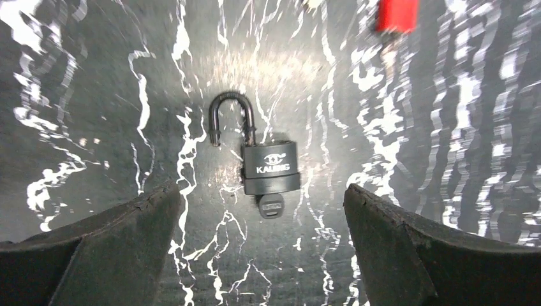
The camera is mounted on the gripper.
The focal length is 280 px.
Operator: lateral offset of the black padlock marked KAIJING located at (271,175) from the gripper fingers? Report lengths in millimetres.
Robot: right by 8 mm
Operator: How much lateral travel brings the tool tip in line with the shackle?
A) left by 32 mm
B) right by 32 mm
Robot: A
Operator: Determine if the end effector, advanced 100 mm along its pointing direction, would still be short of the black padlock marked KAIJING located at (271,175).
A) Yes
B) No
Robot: B
